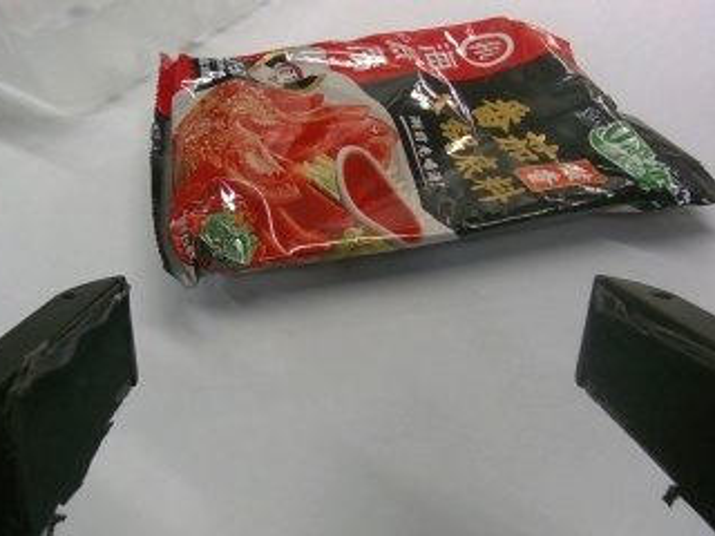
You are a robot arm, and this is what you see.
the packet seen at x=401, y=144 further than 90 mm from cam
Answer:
Yes.
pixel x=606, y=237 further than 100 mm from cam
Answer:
Yes.
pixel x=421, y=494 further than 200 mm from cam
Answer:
No.
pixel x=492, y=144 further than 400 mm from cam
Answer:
No.
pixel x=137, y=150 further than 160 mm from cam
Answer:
Yes.
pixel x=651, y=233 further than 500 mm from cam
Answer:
No.
